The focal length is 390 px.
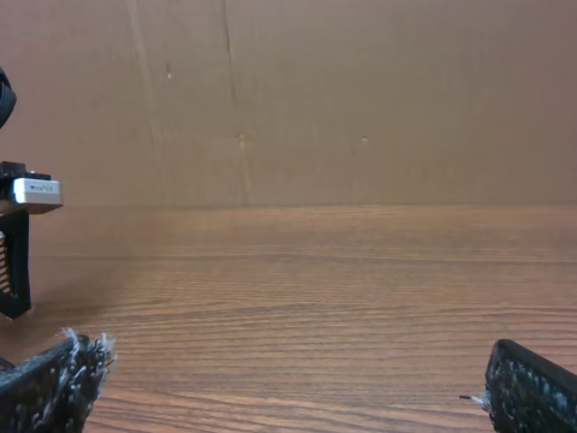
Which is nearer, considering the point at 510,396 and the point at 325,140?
the point at 510,396

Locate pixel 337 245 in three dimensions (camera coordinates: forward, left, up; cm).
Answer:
(51.9, -6.5, -3.9)

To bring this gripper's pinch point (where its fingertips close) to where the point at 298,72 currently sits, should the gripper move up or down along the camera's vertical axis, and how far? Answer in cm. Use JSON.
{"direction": "up", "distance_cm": 24.3}

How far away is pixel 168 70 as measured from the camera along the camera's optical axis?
1.941 ft

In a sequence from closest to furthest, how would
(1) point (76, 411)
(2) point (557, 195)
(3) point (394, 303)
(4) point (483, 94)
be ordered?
1. (1) point (76, 411)
2. (3) point (394, 303)
3. (4) point (483, 94)
4. (2) point (557, 195)

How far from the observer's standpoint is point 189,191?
674 mm

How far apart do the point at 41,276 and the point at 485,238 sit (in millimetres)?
581

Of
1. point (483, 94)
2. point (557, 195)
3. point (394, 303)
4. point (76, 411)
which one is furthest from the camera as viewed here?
point (557, 195)

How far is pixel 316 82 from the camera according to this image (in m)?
0.57

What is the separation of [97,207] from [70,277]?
0.790 feet

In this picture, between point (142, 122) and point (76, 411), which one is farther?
point (142, 122)

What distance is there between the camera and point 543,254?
0.46 meters

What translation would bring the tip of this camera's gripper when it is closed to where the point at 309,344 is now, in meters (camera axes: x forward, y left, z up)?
(0.266, -0.017, -0.084)

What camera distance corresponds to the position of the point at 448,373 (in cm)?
31.6

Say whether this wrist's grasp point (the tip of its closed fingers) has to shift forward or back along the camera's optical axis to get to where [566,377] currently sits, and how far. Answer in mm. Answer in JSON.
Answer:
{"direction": "back", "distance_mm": 24}

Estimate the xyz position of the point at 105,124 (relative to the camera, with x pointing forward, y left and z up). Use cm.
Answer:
(64.4, 30.0, 15.1)

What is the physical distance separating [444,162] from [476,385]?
0.37 metres

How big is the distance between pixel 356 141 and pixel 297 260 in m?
0.22

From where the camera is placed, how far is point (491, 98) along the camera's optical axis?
53.8cm

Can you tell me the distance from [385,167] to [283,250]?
0.708ft

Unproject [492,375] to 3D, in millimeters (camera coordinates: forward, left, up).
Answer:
(92, -49, -38)

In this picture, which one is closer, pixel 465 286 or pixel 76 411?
pixel 76 411

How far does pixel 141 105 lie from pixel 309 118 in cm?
26.8

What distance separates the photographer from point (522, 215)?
554 mm

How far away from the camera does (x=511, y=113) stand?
54.4 cm

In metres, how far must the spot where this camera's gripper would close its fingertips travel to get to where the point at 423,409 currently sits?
0.24

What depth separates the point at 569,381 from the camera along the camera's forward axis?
0.227 ft
